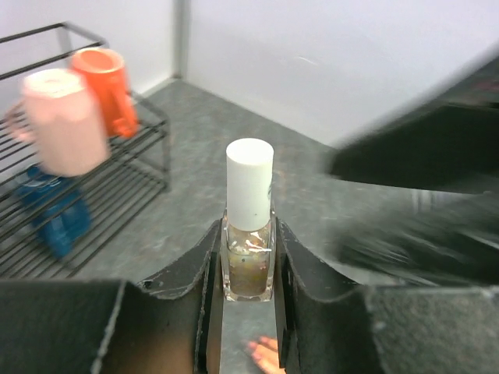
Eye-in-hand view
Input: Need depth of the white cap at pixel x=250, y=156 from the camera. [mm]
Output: About 95 mm.
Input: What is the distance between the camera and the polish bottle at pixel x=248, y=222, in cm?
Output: Its depth is about 11 cm.
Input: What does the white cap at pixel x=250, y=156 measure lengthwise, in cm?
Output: Roughly 3 cm.
